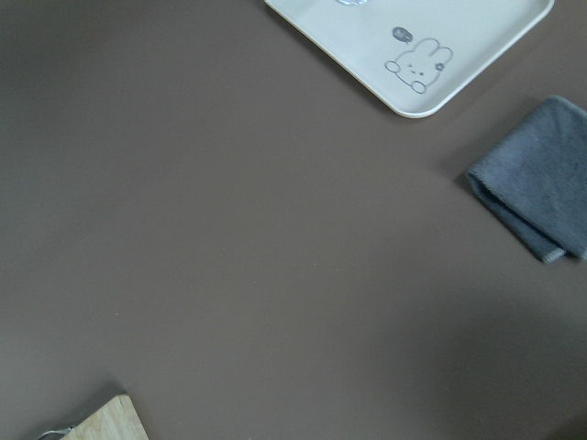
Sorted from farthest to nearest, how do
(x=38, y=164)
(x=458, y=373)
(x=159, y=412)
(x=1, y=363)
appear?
(x=38, y=164)
(x=1, y=363)
(x=159, y=412)
(x=458, y=373)

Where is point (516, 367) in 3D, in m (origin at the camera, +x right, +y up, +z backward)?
(0.192, -0.129, -0.366)

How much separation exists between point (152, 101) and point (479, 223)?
17.01 inches

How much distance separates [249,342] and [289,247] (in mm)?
105

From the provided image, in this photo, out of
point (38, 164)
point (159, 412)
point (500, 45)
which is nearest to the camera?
point (159, 412)

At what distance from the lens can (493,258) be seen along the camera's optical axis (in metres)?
0.40

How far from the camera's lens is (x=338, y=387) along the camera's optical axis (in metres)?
0.40

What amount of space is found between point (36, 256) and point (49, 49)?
0.34m

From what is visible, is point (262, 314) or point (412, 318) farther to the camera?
point (262, 314)

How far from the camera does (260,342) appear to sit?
428 millimetres

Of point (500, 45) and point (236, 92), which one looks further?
point (236, 92)

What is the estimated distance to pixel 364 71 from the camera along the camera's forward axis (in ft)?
1.63

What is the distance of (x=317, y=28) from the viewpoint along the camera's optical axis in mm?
534

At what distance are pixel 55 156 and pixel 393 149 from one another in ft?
1.48

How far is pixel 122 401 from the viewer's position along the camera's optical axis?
43.9 cm

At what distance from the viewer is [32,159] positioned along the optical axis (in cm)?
58.9

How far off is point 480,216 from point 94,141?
1.599 ft

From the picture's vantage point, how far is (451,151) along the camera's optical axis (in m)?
0.44

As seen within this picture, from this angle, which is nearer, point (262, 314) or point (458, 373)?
point (458, 373)

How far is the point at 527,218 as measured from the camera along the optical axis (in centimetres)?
38.6

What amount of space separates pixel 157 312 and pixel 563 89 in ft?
1.60

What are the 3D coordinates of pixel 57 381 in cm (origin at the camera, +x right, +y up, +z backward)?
(-26.5, -18.2, -47.1)

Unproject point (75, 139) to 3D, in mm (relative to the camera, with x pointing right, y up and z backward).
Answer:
(-300, 108, -581)
